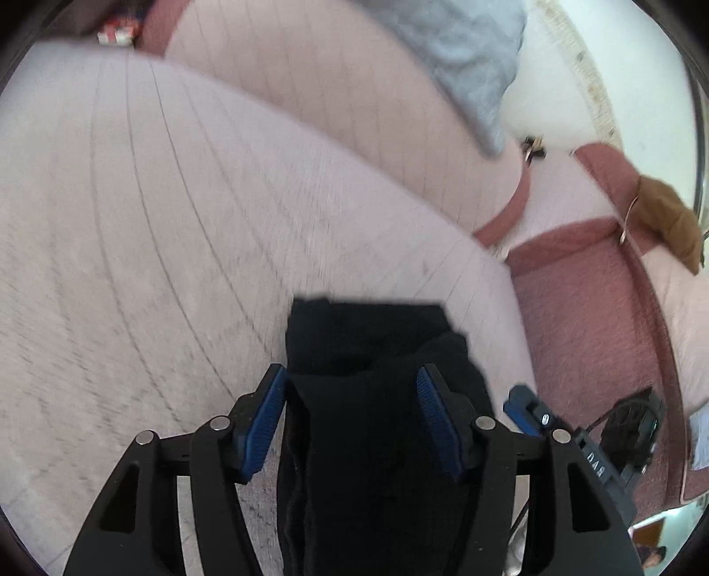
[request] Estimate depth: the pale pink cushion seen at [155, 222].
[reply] Approx. 132 mm.
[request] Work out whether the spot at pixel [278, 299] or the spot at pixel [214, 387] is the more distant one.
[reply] The spot at pixel [278, 299].
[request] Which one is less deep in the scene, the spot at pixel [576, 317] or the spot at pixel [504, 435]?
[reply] The spot at pixel [504, 435].
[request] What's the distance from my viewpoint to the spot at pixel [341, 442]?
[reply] Approx. 112 mm.
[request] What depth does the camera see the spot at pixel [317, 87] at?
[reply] Approx. 290 mm.
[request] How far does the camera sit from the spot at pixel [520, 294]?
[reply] Approx. 627 mm.
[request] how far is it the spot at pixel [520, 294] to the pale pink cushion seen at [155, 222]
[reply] Approx. 751 mm.
